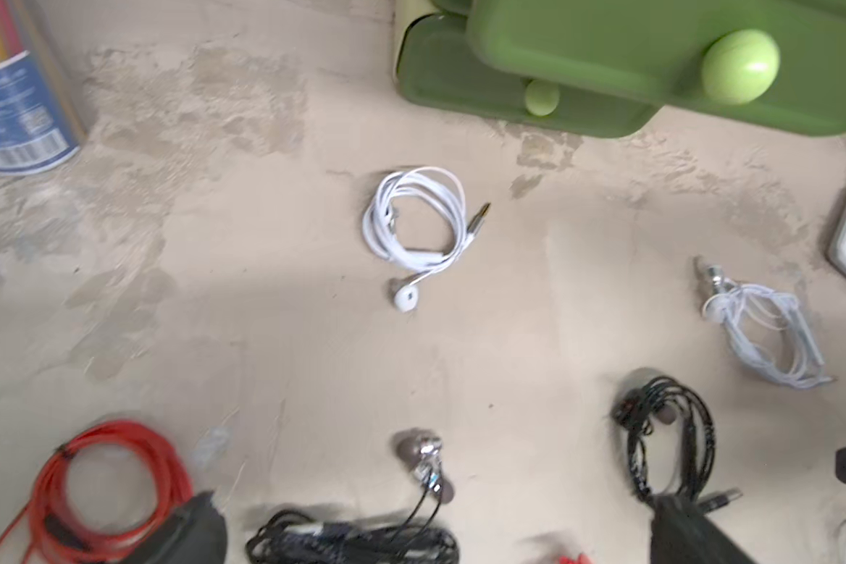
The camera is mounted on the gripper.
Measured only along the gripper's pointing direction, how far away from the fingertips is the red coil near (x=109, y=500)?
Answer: 3.1 in
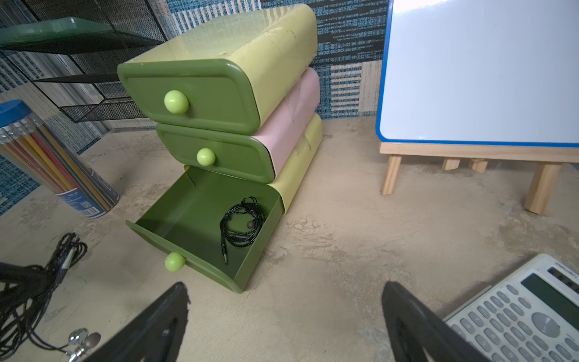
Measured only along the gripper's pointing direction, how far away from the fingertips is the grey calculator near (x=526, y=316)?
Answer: 2.4 in
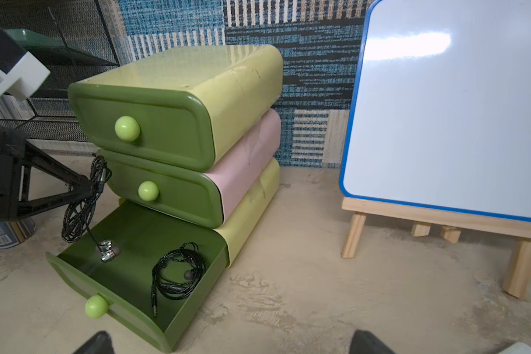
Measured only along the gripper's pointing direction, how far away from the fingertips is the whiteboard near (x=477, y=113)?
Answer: 8.4 in
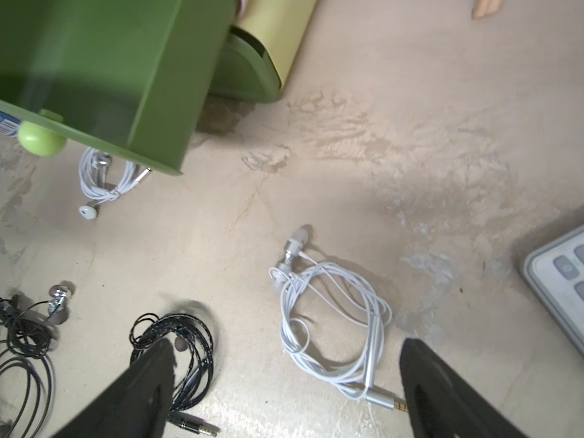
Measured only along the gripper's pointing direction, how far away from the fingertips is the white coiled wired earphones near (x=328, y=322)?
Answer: 2.9 in
